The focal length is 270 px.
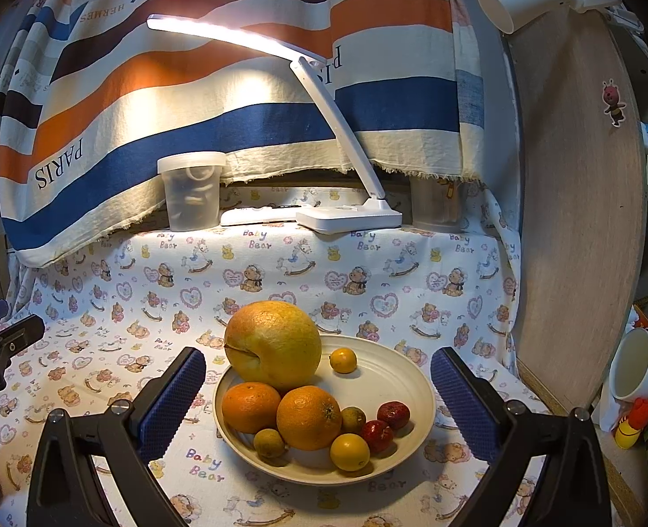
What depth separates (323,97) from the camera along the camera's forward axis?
0.282 metres

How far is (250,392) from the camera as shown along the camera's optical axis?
18.8 cm

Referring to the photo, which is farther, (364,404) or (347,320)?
(347,320)

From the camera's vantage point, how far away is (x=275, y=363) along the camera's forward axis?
0.673 feet

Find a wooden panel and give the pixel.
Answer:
(579, 220)

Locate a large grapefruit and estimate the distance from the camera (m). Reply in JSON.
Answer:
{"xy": [275, 341], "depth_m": 0.205}

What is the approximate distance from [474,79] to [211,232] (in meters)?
0.367

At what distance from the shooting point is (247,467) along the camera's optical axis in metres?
0.155

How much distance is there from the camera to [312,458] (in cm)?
16.6

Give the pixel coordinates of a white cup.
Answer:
(637, 366)

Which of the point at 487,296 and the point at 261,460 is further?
the point at 487,296

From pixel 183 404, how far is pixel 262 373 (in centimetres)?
13.5

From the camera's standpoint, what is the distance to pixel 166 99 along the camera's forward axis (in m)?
0.311

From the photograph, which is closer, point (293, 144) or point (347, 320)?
point (347, 320)

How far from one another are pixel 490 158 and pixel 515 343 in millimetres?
279

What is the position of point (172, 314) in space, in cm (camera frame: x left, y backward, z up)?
(22.3, -34.9, -7.3)

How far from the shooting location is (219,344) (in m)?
0.328

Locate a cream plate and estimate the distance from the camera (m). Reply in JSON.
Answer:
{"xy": [401, 370], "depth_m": 0.259}

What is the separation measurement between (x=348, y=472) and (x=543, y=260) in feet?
1.052

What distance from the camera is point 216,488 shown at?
0.131 meters

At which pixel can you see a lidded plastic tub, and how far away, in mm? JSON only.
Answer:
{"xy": [191, 191], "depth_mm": 326}

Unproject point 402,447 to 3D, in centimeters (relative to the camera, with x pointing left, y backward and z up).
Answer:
(-6.2, -16.9, -14.2)

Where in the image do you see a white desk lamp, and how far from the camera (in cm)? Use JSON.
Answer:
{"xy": [350, 216], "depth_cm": 31.9}
